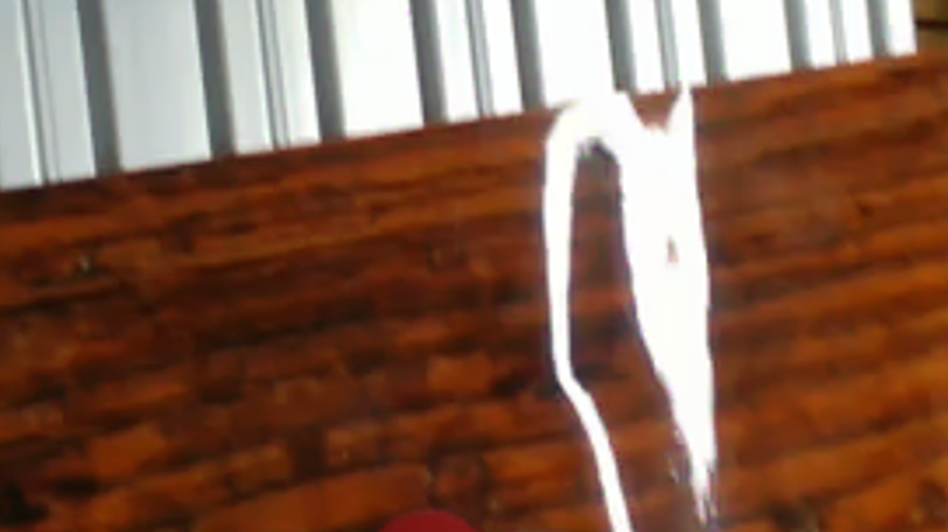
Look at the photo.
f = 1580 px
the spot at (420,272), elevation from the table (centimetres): 0.0
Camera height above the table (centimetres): 52.6
